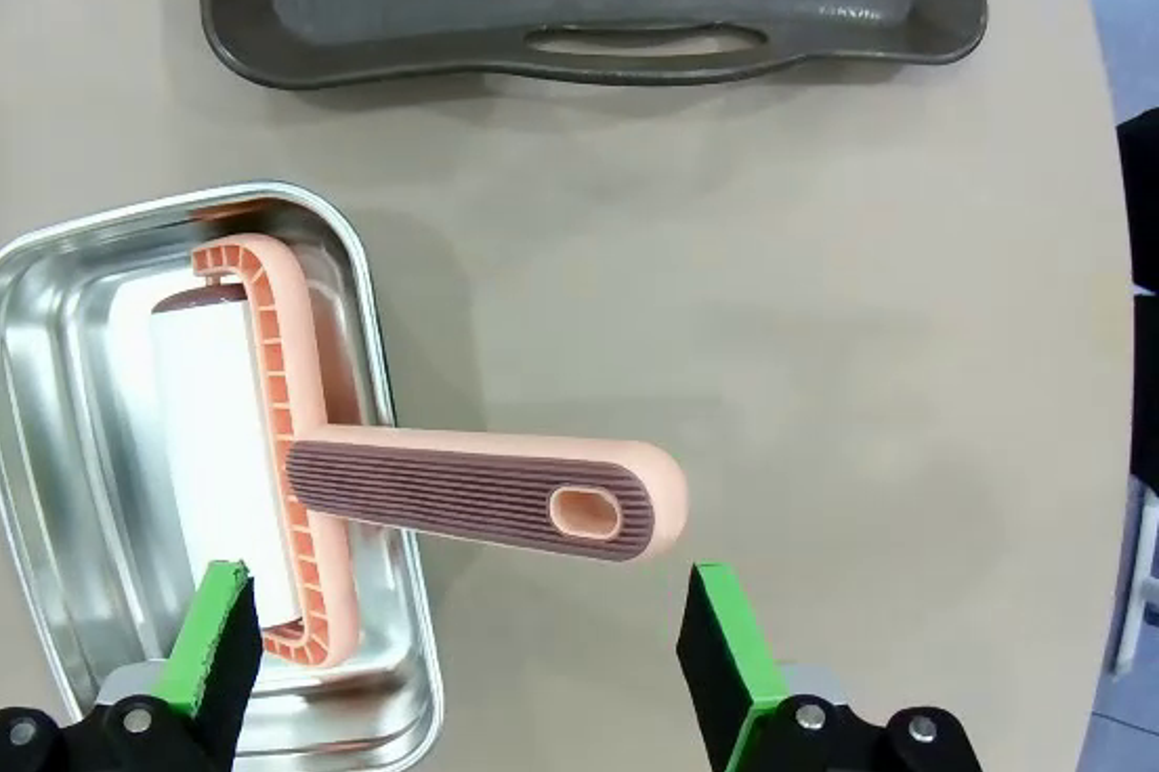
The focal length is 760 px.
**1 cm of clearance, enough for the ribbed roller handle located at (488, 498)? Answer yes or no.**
No

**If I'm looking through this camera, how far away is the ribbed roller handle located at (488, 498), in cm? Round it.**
16 cm

